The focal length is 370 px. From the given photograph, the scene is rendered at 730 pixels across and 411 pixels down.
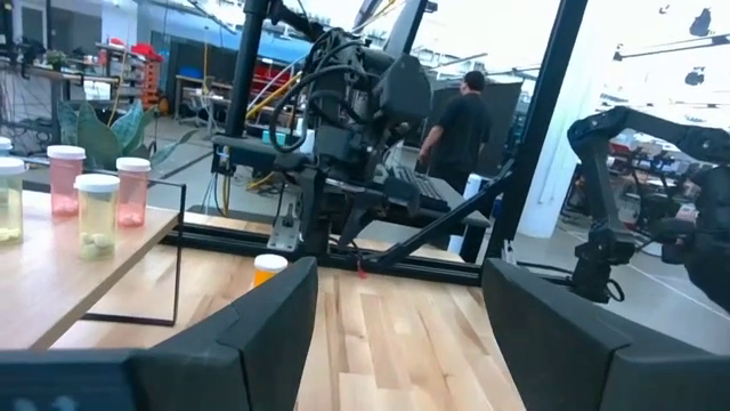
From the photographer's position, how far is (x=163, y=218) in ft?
1.25

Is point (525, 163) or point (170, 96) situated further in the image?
point (170, 96)

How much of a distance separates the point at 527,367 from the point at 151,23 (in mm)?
5041

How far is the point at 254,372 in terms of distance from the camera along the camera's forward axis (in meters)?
0.06

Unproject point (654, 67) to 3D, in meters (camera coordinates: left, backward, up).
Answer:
(-3.212, -4.102, 1.581)

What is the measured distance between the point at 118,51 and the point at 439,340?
4.86 m

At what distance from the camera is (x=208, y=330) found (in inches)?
2.50

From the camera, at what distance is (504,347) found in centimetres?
9.2

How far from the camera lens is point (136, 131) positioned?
20.87 inches

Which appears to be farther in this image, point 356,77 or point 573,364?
point 356,77

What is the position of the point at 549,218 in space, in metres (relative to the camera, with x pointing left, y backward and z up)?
(-1.933, -3.930, -0.106)

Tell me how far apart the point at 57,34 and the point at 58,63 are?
2.404 feet

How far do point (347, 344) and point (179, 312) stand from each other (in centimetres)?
22.0

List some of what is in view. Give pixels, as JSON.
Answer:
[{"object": "person", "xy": [463, 114]}]

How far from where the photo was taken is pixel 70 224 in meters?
0.33

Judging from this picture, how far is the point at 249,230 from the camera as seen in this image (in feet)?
2.45

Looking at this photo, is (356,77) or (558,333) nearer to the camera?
(558,333)

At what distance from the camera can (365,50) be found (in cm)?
49.3
